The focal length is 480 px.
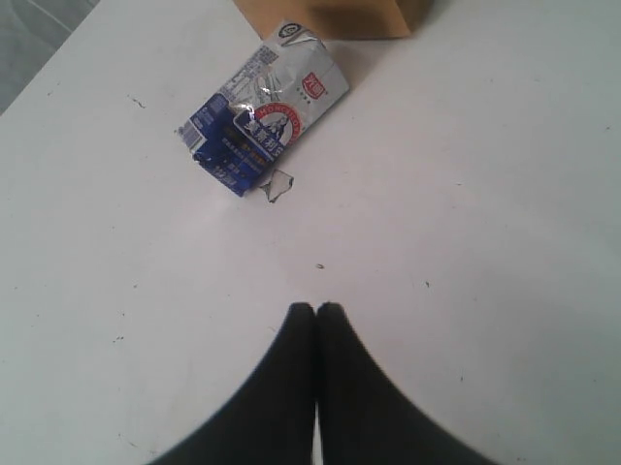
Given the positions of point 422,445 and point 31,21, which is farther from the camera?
point 31,21

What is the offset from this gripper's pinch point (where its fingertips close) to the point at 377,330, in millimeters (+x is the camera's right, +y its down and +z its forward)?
(28, 20, 89)

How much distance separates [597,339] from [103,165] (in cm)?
37.3

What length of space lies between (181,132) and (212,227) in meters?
0.062

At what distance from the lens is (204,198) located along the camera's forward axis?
31.7 centimetres

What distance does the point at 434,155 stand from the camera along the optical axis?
24.0 cm

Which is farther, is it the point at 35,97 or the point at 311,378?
the point at 35,97

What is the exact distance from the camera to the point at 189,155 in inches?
13.72

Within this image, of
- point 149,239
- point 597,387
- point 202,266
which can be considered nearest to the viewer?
point 597,387

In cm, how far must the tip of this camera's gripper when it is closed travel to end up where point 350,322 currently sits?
10.1

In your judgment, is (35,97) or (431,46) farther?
(35,97)

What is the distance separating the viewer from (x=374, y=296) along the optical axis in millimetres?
217

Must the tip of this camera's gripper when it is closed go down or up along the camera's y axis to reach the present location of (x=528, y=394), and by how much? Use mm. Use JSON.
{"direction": "down", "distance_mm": 32}

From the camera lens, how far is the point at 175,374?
25.8 cm

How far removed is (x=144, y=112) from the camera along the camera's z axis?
41.1 cm

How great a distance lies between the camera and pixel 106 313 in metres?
0.313

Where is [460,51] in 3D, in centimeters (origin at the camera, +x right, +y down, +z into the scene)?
(8.4, -8.8, 26.5)

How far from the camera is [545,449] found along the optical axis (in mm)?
157

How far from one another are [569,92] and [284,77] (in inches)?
5.50

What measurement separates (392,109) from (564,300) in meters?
0.138

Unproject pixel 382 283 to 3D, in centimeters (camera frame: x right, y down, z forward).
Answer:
(3.4, 3.3, 21.9)

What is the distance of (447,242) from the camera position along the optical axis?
21.2 cm

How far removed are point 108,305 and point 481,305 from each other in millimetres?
237

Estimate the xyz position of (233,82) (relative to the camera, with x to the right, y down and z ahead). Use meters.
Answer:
(-0.043, -0.073, 0.272)

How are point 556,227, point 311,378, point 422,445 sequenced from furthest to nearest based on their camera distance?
point 556,227 > point 311,378 > point 422,445

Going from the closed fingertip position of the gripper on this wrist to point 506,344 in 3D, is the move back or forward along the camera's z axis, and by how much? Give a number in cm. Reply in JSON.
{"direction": "forward", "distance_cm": 5.9}

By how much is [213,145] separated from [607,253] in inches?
7.51
